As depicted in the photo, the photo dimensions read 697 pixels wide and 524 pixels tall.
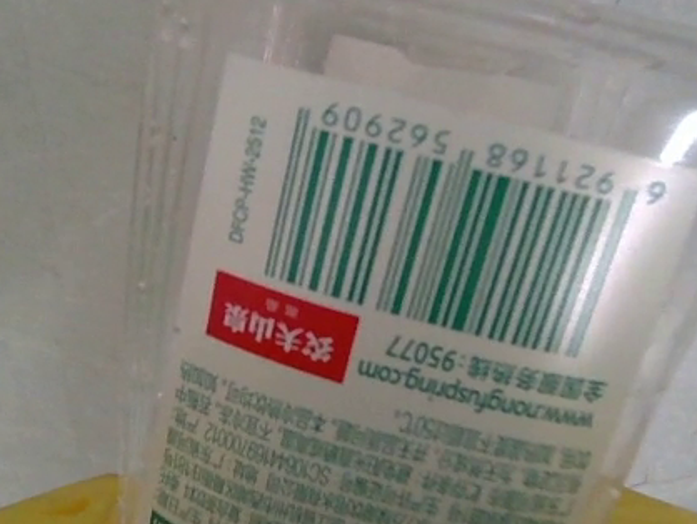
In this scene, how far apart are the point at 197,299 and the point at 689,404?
110mm

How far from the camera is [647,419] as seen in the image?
0.133 metres

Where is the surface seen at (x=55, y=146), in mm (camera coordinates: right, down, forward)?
(-55, -22, 120)

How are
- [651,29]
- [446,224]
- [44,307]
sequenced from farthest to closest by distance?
[44,307], [651,29], [446,224]

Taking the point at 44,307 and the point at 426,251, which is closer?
the point at 426,251

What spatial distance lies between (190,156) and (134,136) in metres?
0.011

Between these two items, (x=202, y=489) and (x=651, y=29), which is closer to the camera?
(x=202, y=489)

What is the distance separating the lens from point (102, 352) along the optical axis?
0.438ft

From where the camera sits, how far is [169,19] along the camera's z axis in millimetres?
112

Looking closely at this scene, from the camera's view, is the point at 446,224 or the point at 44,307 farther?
the point at 44,307

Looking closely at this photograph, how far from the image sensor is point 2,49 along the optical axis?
11.5 centimetres

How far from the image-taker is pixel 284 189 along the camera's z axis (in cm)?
5.7

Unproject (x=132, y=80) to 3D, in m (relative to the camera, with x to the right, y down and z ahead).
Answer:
(-0.039, -0.033, 0.116)

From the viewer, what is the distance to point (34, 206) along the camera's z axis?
0.407 feet

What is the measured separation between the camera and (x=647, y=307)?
5.9 centimetres

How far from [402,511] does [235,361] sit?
0.80 inches

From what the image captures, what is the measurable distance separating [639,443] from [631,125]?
0.209 ft

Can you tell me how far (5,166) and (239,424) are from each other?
9.0cm

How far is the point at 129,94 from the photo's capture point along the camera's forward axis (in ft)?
0.383

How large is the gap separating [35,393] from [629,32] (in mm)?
135

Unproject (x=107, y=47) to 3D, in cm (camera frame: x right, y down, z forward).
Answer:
(-4.3, -3.8, 11.4)

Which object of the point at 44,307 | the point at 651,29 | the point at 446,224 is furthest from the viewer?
the point at 44,307

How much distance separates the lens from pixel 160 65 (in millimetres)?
115
